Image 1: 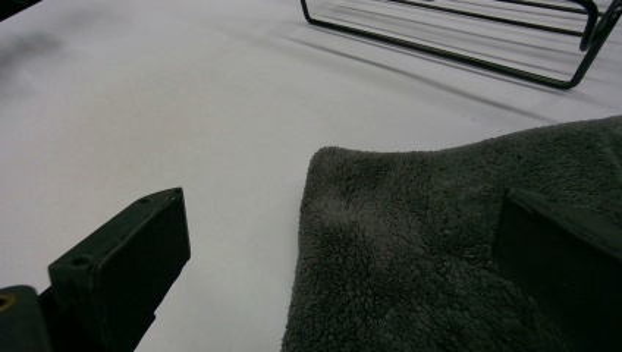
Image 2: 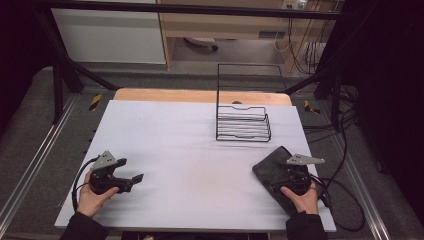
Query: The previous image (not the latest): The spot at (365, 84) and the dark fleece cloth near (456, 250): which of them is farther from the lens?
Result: The spot at (365, 84).
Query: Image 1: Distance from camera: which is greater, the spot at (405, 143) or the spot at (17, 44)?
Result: The spot at (17, 44).
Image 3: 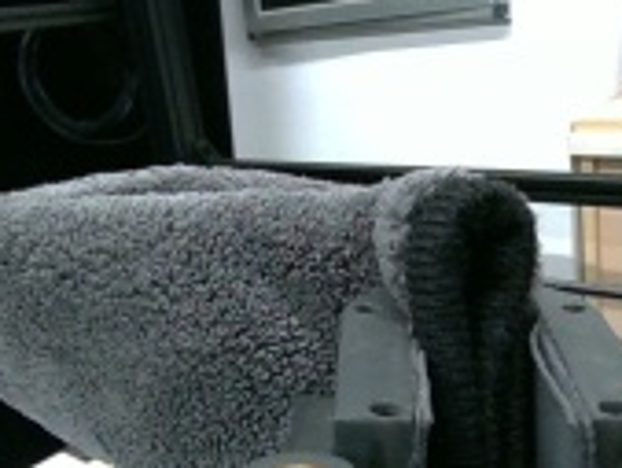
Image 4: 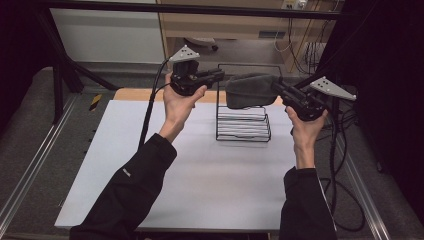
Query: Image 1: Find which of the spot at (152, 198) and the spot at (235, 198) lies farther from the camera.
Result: The spot at (235, 198).
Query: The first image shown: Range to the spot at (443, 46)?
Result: 218 mm.
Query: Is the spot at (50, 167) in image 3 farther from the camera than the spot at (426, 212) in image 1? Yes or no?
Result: Yes.
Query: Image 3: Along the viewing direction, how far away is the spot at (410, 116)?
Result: 1631 mm.
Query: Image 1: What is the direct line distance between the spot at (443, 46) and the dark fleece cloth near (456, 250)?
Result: 156 mm.
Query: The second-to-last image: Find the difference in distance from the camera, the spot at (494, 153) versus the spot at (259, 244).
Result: 1405 mm.
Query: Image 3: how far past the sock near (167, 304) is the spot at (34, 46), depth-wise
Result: 1442 mm.
